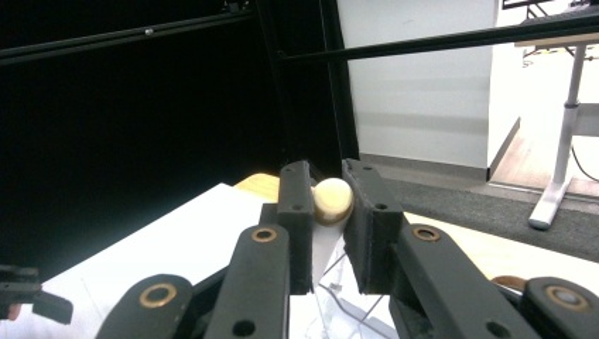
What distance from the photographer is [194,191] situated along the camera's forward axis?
4.079ft

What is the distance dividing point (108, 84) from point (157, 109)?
0.170 metres

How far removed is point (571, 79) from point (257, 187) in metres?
1.304

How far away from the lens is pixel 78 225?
96.2 cm

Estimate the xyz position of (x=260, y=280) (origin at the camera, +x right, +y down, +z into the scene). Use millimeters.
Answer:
(-7, 20, 56)

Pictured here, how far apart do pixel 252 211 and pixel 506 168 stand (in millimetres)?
1585

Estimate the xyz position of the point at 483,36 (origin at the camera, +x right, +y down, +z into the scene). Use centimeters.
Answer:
(49.2, -35.3, 81.0)

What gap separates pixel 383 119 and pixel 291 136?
0.593 meters

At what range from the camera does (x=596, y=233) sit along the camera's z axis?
45.11 inches

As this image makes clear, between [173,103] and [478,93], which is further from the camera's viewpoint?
[478,93]

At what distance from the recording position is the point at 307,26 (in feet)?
4.269

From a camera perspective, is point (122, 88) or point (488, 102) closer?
point (122, 88)

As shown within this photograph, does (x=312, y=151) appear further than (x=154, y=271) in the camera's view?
Yes

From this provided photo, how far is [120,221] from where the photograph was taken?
3.451ft

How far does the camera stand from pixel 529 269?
34.0 centimetres

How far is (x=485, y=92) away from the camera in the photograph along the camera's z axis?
137.7 cm

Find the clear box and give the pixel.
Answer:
[346, 300]

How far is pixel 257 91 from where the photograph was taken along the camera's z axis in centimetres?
142.6
